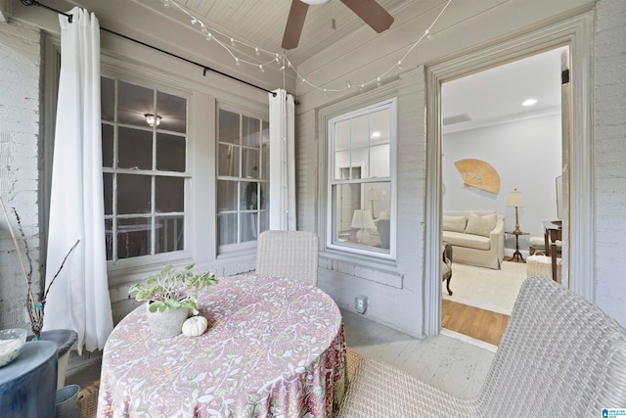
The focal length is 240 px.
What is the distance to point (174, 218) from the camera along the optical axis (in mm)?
2336

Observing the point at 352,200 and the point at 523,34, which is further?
the point at 352,200

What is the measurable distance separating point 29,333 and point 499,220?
20.7 ft

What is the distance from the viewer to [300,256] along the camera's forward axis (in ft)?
6.38

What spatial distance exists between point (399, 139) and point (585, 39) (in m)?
1.20

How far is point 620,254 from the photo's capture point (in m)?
1.36

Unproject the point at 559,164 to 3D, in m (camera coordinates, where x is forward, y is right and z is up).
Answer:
(4.41, 4.50, 0.80)

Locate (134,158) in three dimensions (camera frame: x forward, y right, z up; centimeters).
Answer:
(211, -155, 44)

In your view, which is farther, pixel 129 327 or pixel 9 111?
pixel 9 111

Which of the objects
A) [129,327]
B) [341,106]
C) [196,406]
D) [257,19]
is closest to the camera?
[196,406]

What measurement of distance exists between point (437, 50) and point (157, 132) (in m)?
2.51

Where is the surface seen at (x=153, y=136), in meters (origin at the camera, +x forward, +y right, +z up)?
(2.20, -1.45, 0.66)

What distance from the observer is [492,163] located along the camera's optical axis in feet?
16.7

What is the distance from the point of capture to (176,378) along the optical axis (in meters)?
0.71

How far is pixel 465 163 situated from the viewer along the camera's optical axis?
5.38 meters

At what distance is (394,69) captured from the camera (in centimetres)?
220

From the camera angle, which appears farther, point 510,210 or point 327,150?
point 510,210

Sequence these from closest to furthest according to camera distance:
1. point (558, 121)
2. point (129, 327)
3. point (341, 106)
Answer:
point (129, 327)
point (341, 106)
point (558, 121)

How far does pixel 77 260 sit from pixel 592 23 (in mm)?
3569

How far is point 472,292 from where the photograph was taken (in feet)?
10.4

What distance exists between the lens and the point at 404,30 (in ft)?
6.98

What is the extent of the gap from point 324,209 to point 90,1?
8.57 feet

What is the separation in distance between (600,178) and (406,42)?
1.70 metres
